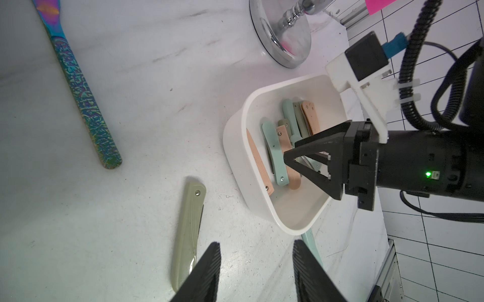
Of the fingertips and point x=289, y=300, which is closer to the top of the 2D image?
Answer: The fingertips.
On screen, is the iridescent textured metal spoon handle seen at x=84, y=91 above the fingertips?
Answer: Yes.
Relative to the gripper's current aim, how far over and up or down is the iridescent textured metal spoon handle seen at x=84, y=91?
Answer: 0.135 m left, then 0.067 m up.
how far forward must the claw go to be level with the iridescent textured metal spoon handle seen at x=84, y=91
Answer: 0.082 m.
